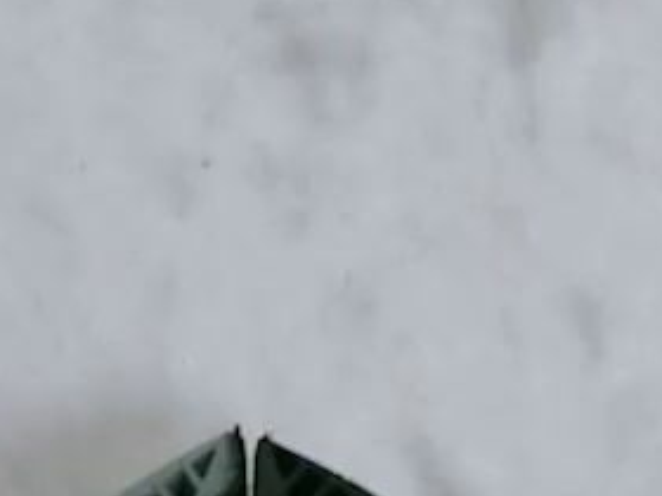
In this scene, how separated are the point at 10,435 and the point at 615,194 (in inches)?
3.95

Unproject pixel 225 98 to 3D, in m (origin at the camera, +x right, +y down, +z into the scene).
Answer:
(-0.017, -0.025, 0.175)

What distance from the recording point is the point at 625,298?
0.531 ft

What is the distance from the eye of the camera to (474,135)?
6.69 inches

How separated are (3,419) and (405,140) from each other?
76mm

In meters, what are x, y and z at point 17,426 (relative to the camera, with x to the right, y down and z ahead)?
(-0.048, 0.027, 0.163)

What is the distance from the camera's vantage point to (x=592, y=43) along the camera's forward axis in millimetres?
171

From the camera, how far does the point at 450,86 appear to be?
0.565ft

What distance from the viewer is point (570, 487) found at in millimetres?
155

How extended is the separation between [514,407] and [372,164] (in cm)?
4.4

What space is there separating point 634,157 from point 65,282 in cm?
9.1

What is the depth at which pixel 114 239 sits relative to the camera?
170 mm

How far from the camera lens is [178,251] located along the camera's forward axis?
169 millimetres

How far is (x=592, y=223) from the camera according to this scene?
16.5cm

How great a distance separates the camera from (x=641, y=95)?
0.17 metres

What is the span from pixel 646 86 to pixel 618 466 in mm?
59

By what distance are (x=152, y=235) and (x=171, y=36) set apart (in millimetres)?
34

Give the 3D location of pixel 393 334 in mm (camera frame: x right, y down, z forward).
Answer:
(10, 13, 162)
